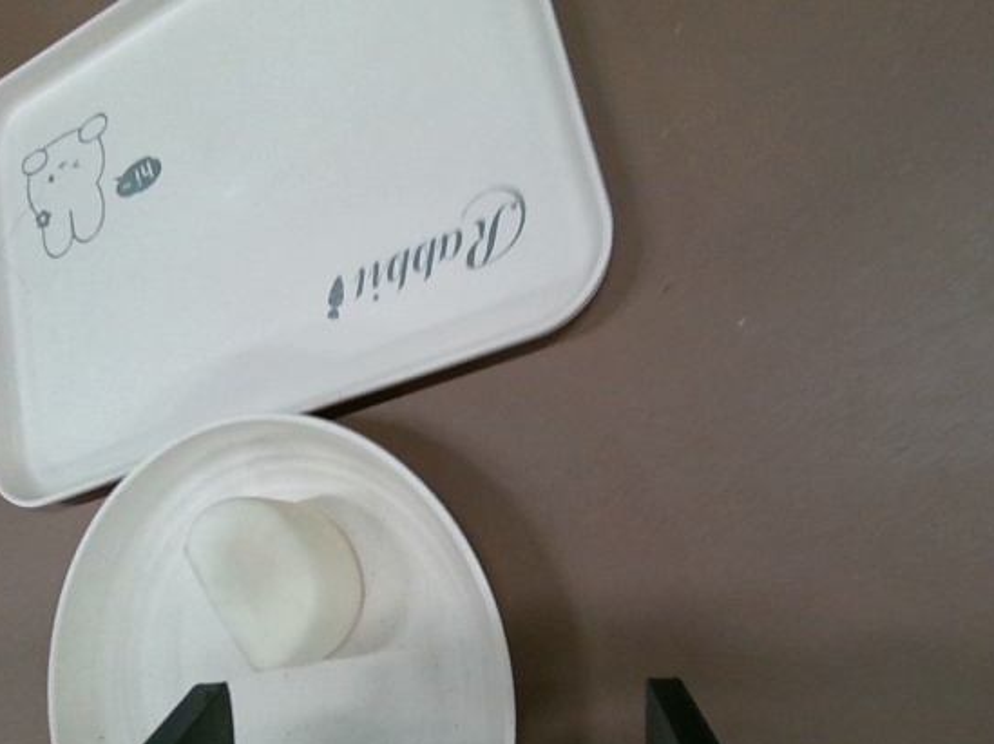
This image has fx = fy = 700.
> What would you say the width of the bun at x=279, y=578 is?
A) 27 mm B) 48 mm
B)
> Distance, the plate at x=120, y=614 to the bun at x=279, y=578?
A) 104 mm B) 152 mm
A)
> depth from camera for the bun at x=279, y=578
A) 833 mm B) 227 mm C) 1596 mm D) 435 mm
B)
